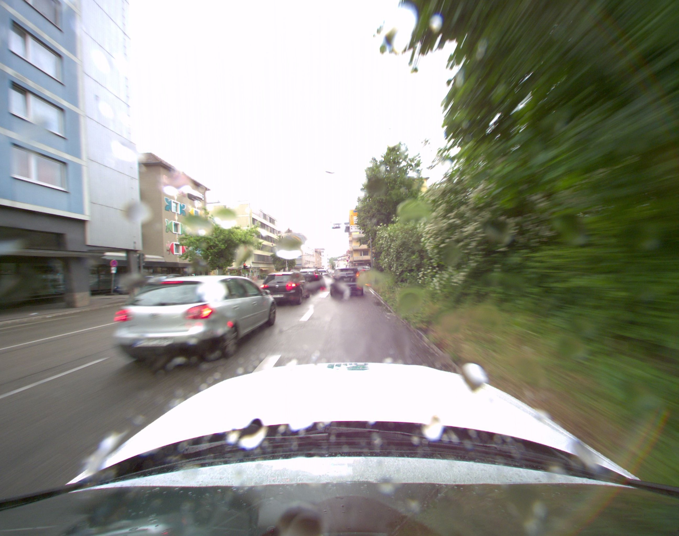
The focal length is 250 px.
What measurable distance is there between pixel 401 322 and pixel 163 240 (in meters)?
34.7

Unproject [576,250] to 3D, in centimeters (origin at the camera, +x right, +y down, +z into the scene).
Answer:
(227, -16, 248)

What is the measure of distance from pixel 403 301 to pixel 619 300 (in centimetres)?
547

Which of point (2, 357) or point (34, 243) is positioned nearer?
point (2, 357)

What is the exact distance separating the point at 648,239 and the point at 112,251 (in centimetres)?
2422

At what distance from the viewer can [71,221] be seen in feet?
43.6

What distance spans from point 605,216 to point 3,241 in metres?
23.7

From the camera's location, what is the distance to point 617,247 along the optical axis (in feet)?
8.01

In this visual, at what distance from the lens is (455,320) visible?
176 inches

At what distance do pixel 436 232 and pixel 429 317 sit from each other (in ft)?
6.54

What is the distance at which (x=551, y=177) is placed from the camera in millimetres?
2008

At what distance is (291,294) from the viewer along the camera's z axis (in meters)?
10.7

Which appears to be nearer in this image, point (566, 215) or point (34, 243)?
point (566, 215)

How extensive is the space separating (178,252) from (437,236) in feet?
123

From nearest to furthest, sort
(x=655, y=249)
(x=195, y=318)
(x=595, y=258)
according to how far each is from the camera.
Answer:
1. (x=655, y=249)
2. (x=595, y=258)
3. (x=195, y=318)

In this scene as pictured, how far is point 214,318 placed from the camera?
4104 mm

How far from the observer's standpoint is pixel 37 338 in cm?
630

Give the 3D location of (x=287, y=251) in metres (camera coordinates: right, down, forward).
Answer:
(-16.42, -4.37, 73.87)

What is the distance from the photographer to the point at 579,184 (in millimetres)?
1851

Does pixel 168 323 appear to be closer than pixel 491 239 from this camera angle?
Yes

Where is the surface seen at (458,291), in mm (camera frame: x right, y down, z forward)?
(2410, 523, 5353)

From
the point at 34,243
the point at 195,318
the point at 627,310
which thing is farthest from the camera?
the point at 34,243

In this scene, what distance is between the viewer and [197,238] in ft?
89.0
